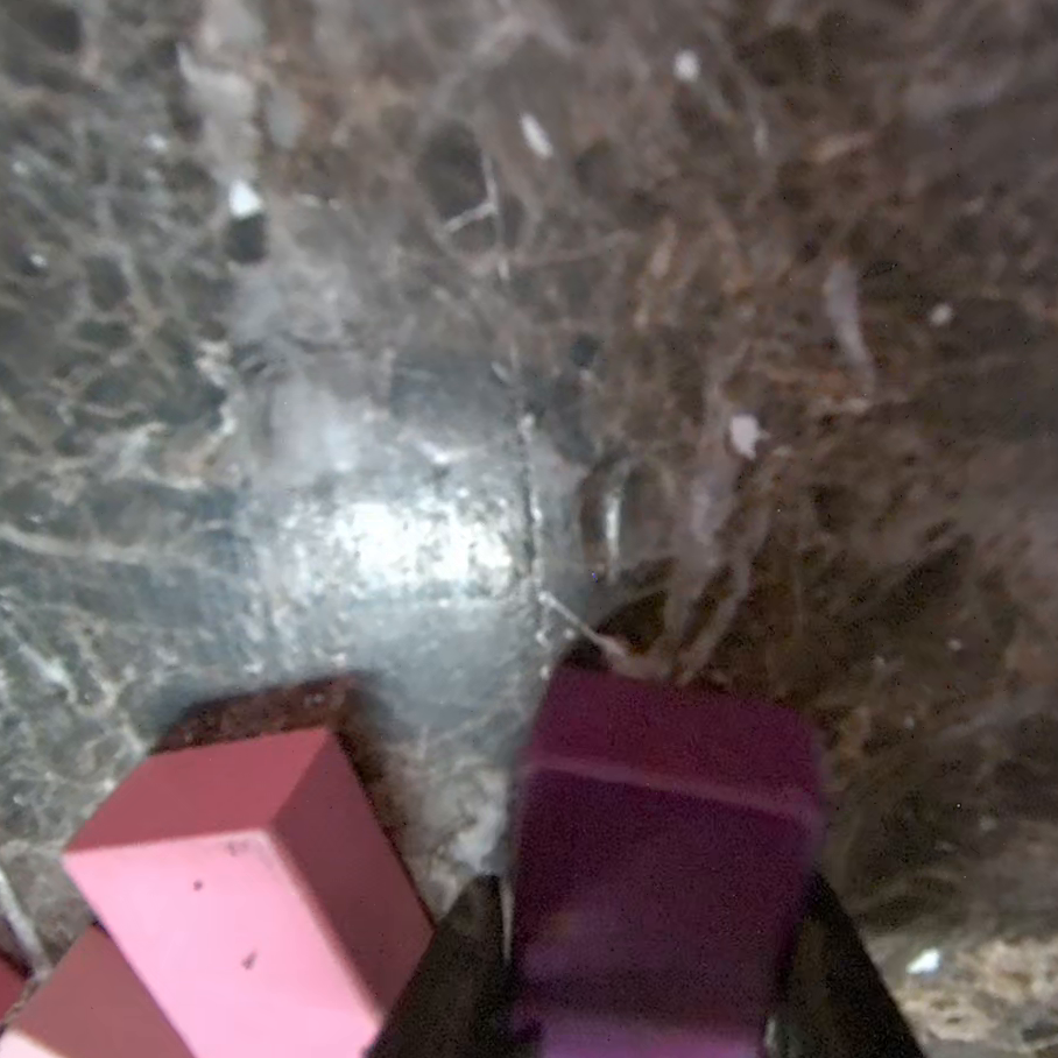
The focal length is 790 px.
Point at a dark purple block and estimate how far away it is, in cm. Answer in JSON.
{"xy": [671, 784], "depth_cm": 7.4}
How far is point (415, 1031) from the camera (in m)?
0.068
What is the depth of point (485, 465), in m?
0.079
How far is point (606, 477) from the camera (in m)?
0.078
